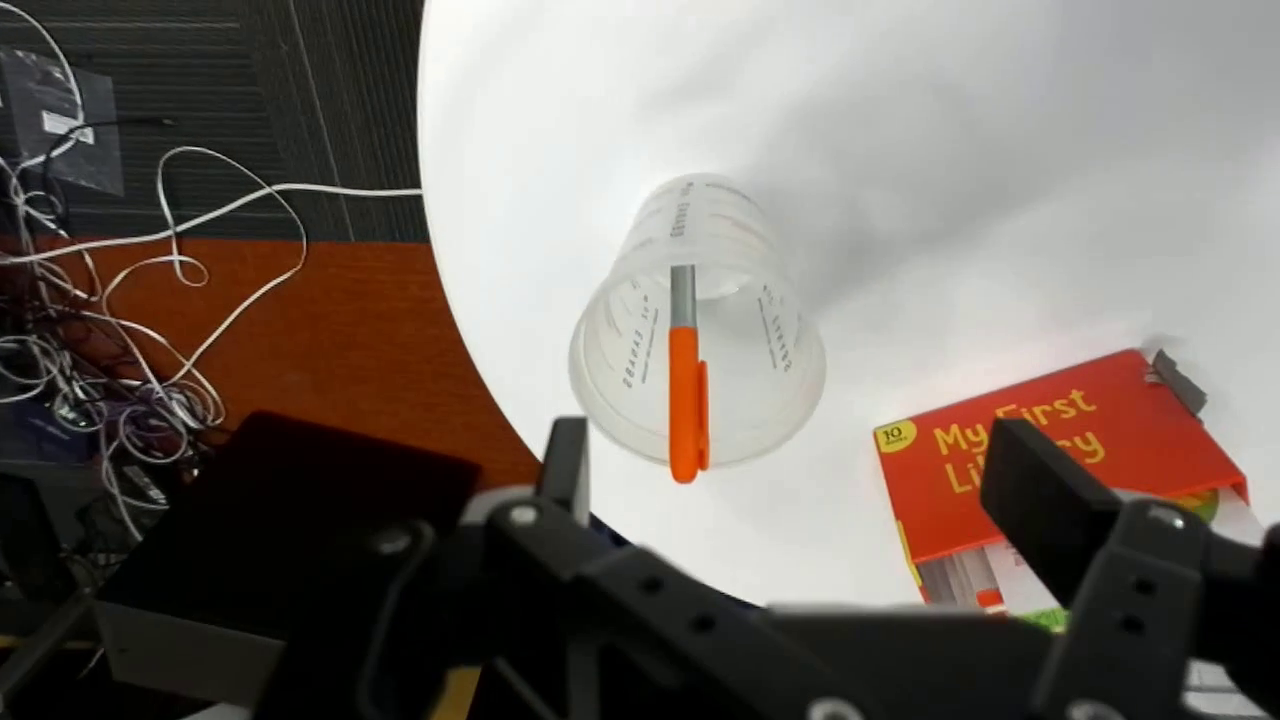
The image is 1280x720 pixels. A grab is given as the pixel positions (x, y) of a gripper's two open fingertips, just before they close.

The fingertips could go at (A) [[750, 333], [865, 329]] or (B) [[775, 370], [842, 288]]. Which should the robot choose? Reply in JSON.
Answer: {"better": "A", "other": "finger_hits_object"}

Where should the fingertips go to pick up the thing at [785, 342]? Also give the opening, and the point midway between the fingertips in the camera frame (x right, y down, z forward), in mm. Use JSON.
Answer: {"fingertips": [[598, 413], [701, 332]], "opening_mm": 60, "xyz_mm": [1, 5, 301]}

